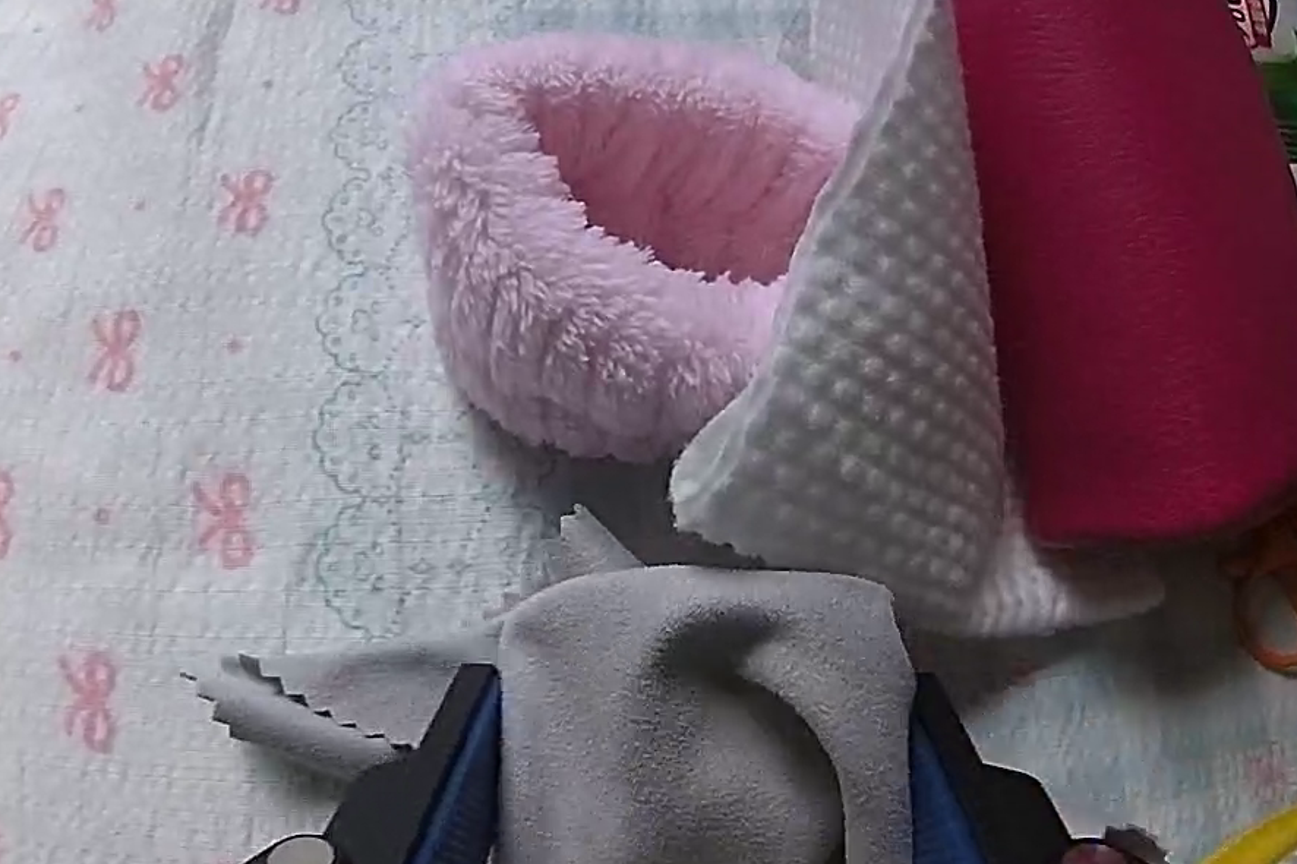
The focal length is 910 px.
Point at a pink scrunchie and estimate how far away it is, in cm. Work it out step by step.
Location: (615, 198)
Endpoints: (506, 428), (664, 43)
Size in the image = √((664 - 506)² + (428 - 43)²) = 416 px
Physical size ≈ 5.7 cm
Distance from the camera = focal length · physical size / size in the image = 910 · 5.7 / 416 = 12.5 cm
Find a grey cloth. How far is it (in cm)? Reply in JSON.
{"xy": [704, 732], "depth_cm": 10.4}
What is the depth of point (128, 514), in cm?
12.4
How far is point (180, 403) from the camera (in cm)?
13.2
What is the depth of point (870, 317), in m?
0.094
